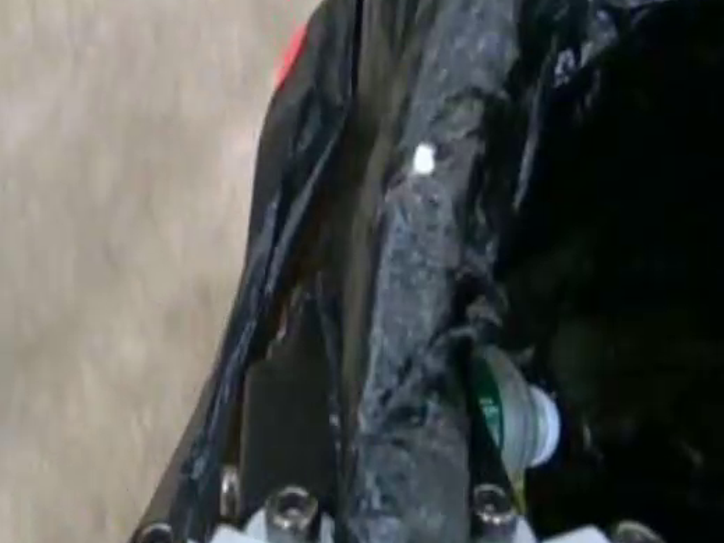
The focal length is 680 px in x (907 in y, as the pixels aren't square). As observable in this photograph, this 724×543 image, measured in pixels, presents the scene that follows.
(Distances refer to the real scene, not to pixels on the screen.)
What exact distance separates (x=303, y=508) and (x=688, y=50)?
13.9 centimetres

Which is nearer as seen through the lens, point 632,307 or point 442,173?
point 442,173

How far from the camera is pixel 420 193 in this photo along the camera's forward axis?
0.372 feet

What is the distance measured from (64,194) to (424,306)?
36.9 cm

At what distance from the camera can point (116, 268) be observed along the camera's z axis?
41.3cm

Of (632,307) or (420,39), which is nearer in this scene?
(420,39)

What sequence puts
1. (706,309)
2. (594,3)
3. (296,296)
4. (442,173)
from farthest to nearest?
(706,309)
(594,3)
(296,296)
(442,173)

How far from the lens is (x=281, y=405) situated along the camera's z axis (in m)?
0.110

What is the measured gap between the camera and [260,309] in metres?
0.143

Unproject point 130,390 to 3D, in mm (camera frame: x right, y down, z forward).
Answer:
(-139, 53, 392)

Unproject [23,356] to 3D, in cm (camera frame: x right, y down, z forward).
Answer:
(-19.6, 3.6, 37.2)

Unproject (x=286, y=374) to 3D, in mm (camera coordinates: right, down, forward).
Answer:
(-13, 13, 115)

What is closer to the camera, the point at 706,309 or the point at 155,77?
the point at 706,309

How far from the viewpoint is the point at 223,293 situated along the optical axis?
43.8 centimetres

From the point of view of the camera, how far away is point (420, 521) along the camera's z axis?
0.309ft

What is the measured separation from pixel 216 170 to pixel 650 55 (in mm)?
340

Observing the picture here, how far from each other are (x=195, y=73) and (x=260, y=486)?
0.421 m

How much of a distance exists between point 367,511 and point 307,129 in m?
0.082

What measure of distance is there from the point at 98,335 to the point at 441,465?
1.123 ft

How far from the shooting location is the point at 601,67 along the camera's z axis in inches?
6.65

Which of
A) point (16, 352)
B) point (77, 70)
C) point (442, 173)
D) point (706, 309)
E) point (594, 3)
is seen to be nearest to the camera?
point (442, 173)

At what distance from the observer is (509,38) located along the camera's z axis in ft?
0.416

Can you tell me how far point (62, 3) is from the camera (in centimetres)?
46.0
